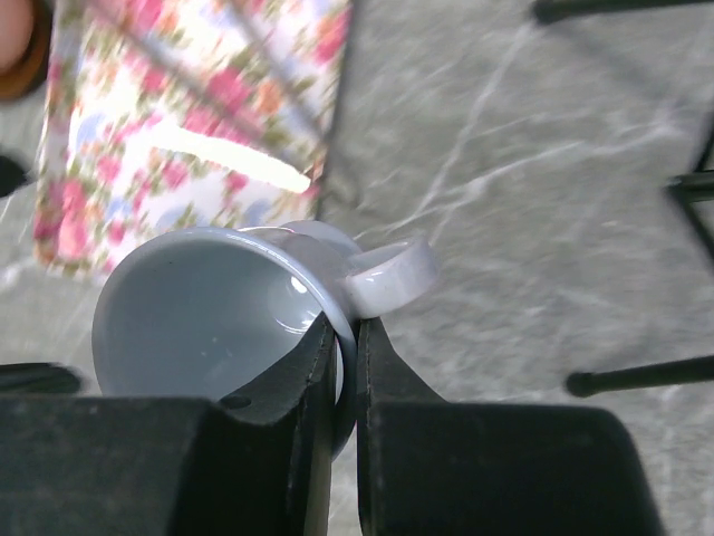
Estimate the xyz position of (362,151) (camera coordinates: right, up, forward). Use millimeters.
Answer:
(-2, 86, 331)

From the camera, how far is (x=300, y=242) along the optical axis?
13.4cm

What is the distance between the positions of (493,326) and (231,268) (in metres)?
0.233

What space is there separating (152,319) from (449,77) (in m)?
0.270

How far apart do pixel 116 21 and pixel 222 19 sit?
0.272ft

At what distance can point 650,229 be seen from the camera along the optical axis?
0.323 m

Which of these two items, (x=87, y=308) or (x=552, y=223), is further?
(x=87, y=308)

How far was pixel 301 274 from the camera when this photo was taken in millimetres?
118

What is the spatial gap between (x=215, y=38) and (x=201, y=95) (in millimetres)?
43

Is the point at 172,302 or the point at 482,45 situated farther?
the point at 482,45

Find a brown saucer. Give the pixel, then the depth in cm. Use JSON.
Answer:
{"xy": [32, 76], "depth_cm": 33.2}

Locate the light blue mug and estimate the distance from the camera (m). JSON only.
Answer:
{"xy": [212, 324], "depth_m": 0.167}

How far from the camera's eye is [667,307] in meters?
0.327

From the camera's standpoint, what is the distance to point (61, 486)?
1.17 inches

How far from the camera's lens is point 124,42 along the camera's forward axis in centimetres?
33.1

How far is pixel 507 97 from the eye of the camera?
0.321 metres

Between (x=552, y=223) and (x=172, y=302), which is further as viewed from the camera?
(x=552, y=223)

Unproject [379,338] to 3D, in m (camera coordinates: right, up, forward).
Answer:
(0.004, -0.019, 0.114)

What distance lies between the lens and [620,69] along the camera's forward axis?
31.5 centimetres
